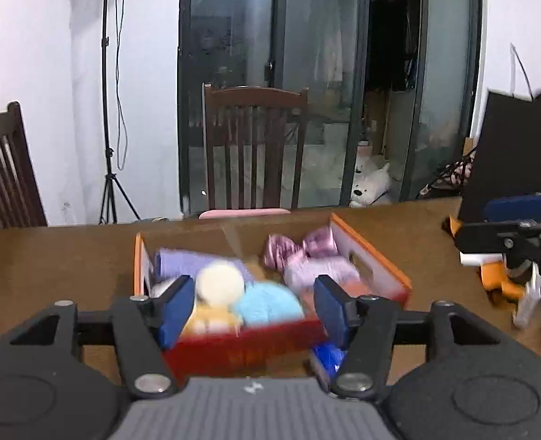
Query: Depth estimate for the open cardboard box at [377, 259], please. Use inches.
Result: Somewhere near 18.8 inches.
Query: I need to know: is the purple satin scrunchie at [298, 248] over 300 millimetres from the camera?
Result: yes
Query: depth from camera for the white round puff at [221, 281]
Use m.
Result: It's 0.440 metres away.
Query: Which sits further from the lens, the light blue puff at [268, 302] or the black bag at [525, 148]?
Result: The black bag sits farther back.
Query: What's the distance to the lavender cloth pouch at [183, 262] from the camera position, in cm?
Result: 45.6 centimetres.
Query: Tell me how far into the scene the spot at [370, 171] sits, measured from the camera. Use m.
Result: Estimated at 2.992 metres.
